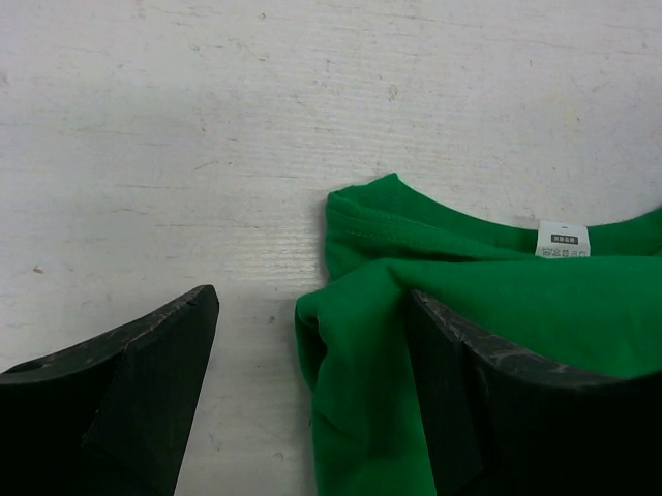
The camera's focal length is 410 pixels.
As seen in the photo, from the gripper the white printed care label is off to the right.
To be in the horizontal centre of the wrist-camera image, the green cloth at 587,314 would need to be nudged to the left.
